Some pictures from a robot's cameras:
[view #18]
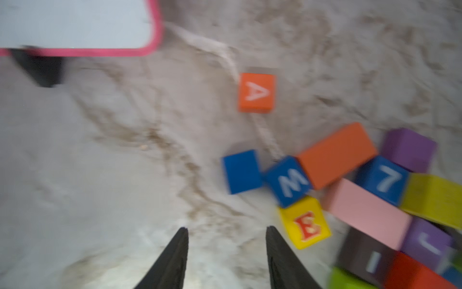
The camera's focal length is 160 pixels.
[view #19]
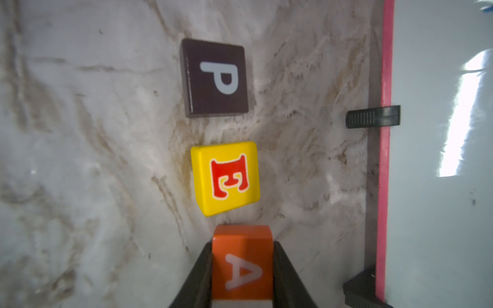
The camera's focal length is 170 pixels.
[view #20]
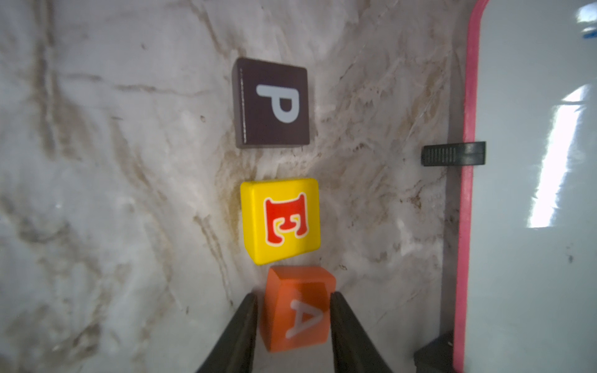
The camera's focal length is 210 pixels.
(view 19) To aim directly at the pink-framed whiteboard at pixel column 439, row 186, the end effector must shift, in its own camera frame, up.
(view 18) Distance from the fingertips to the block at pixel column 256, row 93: 4 inches.
